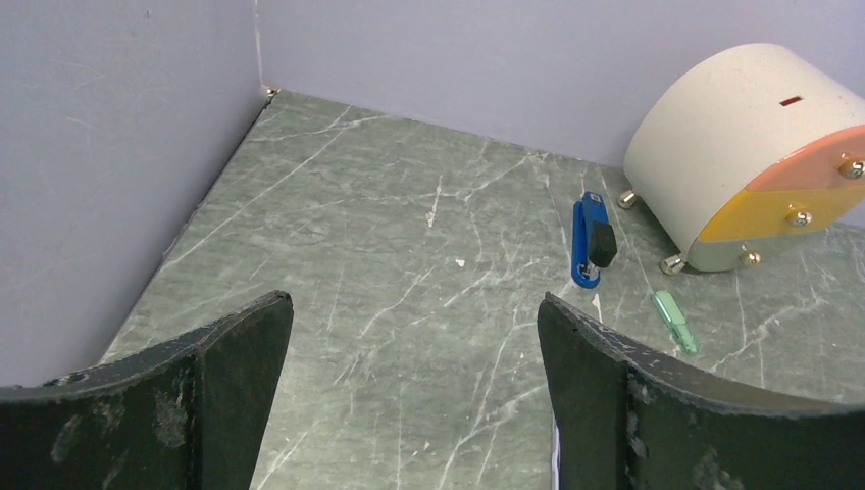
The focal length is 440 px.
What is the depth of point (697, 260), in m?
0.559
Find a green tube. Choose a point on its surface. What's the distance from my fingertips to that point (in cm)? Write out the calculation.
Where the fingertips would meet: at (413, 299), depth ≈ 14.9 cm
Green tube: at (662, 298), depth ≈ 56.0 cm
Ahead = object depth − fingertip depth = 56.0 − 14.9 = 41.1 cm
Right of the fingertips ≈ 30.2 cm
Down from the fingertips ≈ 4.7 cm
Straight-line distance = √(ahead² + right² + down²) = √(41.1² + 30.2² + 4.7²) = 51.2 cm
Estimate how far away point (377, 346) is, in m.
0.461
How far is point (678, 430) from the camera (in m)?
0.064
